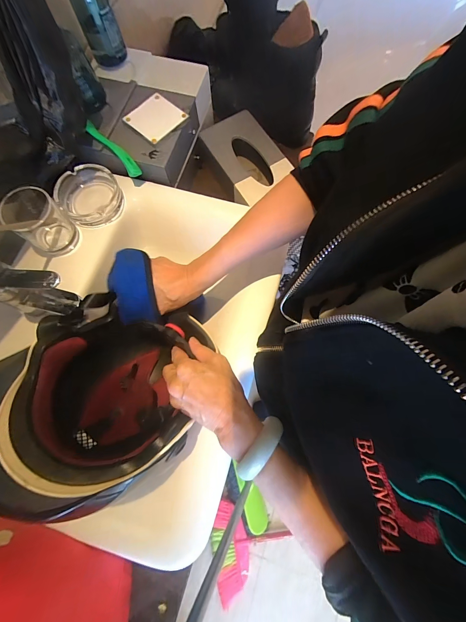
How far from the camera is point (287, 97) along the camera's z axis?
0.547m

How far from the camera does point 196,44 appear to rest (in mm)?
740

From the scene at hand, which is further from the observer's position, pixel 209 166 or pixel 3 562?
pixel 209 166

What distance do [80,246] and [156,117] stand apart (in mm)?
264

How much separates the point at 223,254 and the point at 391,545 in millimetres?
307

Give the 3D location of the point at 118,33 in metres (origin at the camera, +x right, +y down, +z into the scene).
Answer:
(-0.207, -0.501, 0.495)

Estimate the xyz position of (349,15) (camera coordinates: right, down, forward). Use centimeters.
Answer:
(48.5, -122.8, 113.8)

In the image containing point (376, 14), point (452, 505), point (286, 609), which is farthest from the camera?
point (376, 14)

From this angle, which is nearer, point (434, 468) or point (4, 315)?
point (434, 468)

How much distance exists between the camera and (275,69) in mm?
501

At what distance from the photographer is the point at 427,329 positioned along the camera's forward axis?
5.14 inches

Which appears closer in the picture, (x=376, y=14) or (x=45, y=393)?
(x=45, y=393)

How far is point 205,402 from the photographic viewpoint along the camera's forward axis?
298 millimetres

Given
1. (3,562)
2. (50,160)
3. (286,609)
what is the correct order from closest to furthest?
(3,562)
(50,160)
(286,609)

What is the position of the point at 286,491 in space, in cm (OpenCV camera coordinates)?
(5.0, 16.9, 25.7)

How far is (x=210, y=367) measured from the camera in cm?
31.4

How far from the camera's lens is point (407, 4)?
1217mm

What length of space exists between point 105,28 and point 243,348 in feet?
2.015

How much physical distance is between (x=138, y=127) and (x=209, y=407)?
489 mm

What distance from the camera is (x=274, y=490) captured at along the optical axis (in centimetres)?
26.0

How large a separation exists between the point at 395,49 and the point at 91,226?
67.34 inches

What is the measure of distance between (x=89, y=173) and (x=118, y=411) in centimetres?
40.7

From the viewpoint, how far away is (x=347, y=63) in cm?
128.1
